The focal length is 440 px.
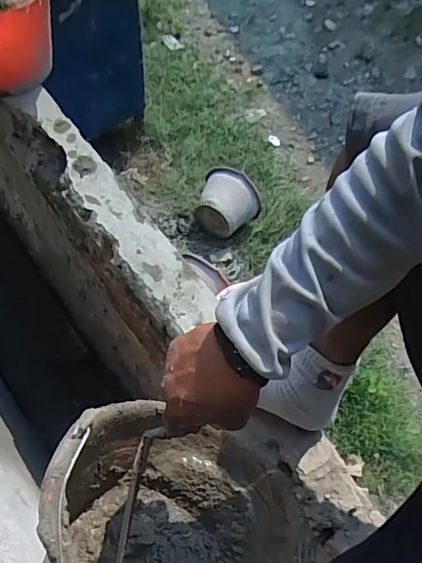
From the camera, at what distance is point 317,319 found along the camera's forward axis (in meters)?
0.332

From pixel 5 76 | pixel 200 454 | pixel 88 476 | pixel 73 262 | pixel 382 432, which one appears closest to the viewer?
pixel 88 476

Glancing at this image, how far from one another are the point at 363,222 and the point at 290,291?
0.062m

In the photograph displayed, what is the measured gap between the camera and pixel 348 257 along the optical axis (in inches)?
12.71

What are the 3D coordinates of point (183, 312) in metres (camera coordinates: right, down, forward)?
(-0.050, 0.061, 0.782)

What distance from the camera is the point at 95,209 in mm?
890

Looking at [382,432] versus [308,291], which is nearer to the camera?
[308,291]

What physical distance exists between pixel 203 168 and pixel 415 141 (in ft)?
7.639

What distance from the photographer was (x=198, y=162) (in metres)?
2.585

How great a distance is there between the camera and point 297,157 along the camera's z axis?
2805 mm

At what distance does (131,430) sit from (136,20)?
2197 mm

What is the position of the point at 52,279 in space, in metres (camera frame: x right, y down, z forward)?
(-0.677, 0.002, 1.877)

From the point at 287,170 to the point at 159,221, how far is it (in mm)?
860

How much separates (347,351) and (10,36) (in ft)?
2.723

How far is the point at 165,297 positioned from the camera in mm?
794

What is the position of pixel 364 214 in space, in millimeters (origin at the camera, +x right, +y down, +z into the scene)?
(97, -38, 318)

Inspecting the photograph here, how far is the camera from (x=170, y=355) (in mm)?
391

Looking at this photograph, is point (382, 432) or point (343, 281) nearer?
point (343, 281)

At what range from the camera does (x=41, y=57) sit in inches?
39.49

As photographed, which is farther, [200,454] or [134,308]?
[134,308]

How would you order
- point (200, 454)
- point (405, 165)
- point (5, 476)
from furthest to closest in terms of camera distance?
1. point (5, 476)
2. point (200, 454)
3. point (405, 165)

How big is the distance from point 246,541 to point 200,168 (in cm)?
228.6

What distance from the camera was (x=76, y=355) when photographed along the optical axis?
75.66 inches
